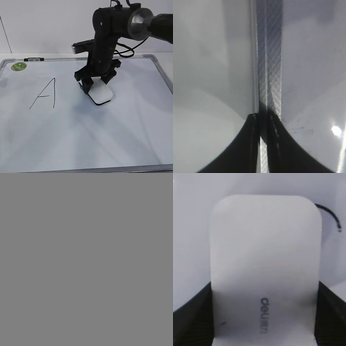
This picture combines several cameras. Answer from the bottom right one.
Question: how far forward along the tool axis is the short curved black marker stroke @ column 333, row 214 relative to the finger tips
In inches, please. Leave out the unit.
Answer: 1.1

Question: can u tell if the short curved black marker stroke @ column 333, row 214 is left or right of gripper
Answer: right

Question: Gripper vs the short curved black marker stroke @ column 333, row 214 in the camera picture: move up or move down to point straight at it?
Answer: up

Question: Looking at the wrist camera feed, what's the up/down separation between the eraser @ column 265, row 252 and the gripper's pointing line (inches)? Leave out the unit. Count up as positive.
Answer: +1.4

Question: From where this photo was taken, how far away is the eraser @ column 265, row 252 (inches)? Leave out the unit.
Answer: 3.6

